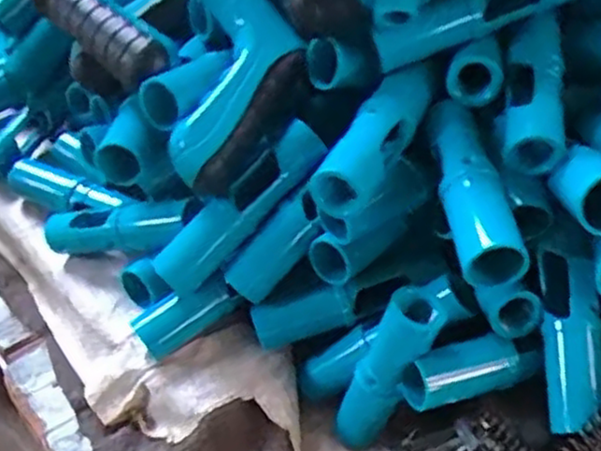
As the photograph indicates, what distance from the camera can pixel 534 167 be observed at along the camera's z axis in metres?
0.369

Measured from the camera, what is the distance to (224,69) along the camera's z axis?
429 millimetres

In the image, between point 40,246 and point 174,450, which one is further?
point 40,246

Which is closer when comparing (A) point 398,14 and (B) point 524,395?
(A) point 398,14

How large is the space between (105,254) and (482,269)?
0.277 meters

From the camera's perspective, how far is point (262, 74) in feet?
1.385

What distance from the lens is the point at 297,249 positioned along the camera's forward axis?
1.407 feet

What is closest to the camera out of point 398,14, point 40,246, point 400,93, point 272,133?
point 398,14

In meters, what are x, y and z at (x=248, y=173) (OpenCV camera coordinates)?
(-0.030, -0.029, 0.426)

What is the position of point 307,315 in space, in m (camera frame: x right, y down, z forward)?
(0.005, 0.055, 0.437)

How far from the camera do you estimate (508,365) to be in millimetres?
389

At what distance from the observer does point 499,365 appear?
1.271 feet

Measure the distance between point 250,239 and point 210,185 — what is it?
0.038 metres

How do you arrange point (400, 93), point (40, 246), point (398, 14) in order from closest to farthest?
point (398, 14) → point (400, 93) → point (40, 246)

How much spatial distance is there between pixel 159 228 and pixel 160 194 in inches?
1.18

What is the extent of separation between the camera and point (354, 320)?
43.7 cm

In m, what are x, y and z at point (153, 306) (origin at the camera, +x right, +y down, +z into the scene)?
(-0.089, 0.050, 0.446)

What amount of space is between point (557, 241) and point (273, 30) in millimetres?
197

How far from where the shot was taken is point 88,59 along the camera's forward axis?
1.602 ft

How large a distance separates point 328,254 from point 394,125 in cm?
8.7

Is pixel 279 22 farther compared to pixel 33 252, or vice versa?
pixel 33 252

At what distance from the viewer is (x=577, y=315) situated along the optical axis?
1.233 ft

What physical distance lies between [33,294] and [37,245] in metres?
0.057
